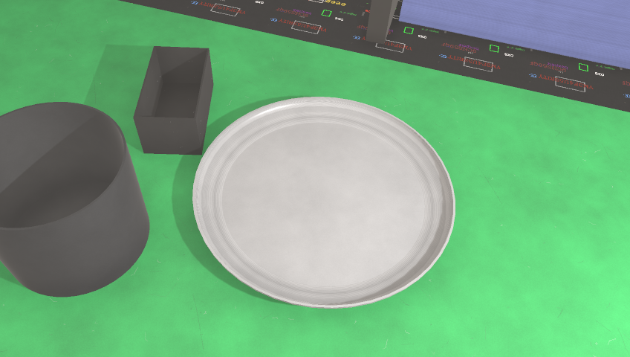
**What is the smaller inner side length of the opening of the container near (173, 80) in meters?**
0.05 metres

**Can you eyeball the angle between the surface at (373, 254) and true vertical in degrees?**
90°

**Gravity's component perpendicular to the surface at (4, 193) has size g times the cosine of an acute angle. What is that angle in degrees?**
89°

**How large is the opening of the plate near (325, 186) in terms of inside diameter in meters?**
0.24 metres

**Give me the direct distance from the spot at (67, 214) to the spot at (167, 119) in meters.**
0.12 metres

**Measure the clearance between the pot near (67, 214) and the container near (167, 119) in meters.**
0.04 metres

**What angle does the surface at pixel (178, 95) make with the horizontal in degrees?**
0°

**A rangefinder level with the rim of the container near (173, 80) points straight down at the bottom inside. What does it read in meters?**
0.05 metres

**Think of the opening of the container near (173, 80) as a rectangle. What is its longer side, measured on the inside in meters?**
0.10 metres

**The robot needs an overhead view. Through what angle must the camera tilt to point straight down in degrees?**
39°

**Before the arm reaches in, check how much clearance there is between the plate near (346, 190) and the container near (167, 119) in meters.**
0.01 metres

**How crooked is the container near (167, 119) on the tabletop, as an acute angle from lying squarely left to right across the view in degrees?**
90°

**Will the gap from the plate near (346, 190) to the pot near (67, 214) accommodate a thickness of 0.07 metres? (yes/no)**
no

